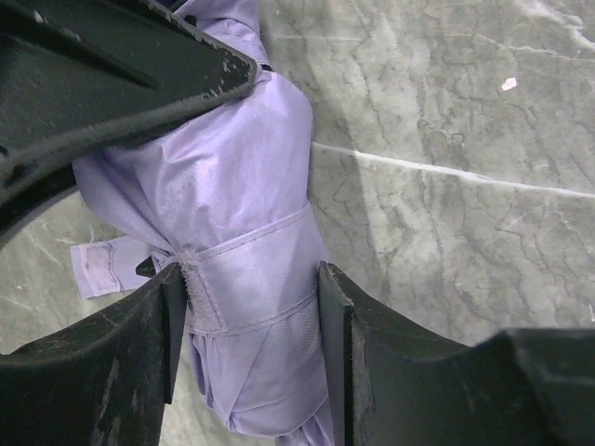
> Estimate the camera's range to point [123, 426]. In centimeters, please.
8.2 centimeters
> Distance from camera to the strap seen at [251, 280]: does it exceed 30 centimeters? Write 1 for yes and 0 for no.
0
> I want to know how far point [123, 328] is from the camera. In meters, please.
0.084 meters
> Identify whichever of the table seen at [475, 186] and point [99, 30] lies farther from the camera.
the table seen at [475, 186]
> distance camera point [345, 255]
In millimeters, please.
172 millimeters
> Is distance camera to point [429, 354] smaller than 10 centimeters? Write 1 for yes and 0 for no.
1
